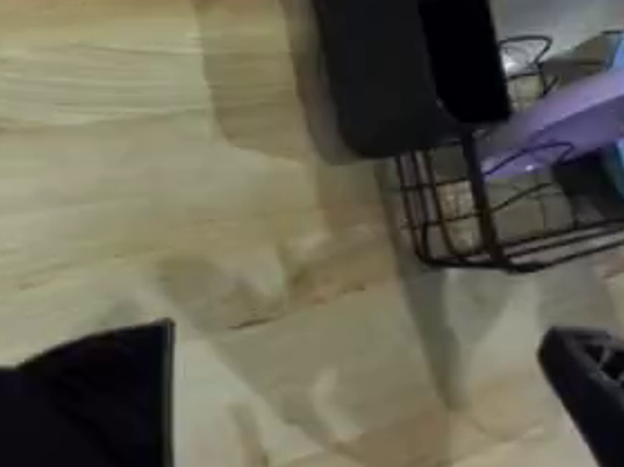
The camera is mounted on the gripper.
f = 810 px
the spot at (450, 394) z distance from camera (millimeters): 606
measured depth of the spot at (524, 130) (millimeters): 562
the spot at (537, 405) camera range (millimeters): 661
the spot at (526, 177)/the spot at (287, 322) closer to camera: spot at (287, 322)
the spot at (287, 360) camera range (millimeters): 523
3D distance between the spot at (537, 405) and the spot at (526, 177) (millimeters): 181
